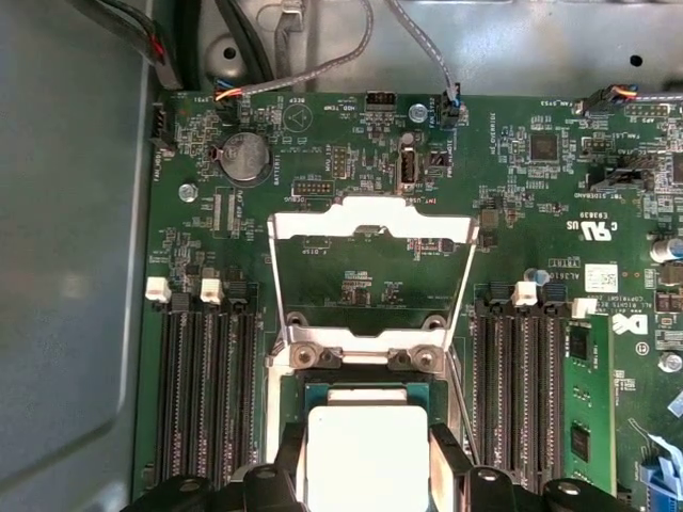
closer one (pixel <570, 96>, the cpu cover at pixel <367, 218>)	The cpu cover at pixel <367, 218>
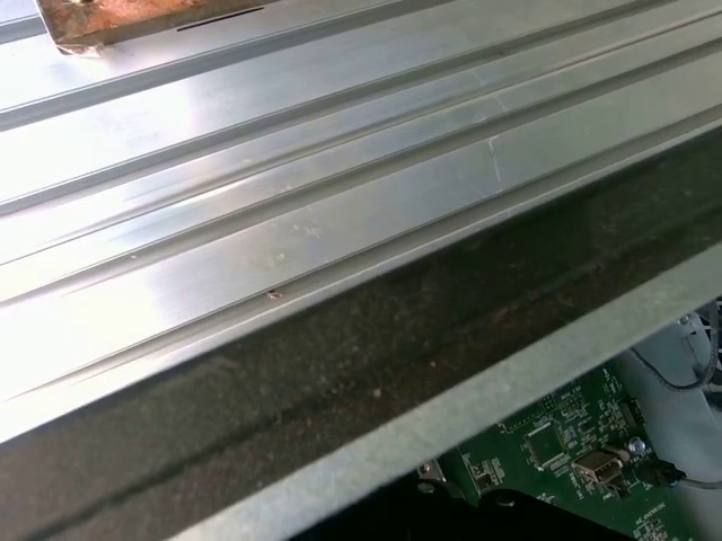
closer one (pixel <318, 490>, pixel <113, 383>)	Pixel <318, 490>
